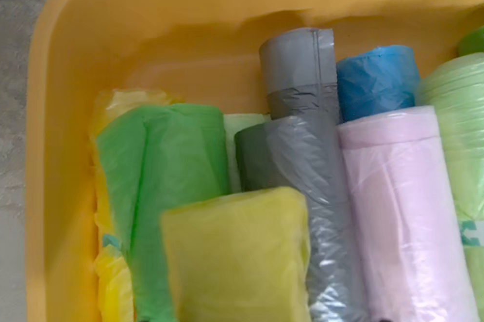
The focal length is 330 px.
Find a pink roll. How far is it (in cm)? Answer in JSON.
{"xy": [418, 286], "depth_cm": 12.9}
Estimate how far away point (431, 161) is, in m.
0.14
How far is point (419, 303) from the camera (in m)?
0.13
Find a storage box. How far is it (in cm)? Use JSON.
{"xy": [162, 15], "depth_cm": 17.4}
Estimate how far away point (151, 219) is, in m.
0.12
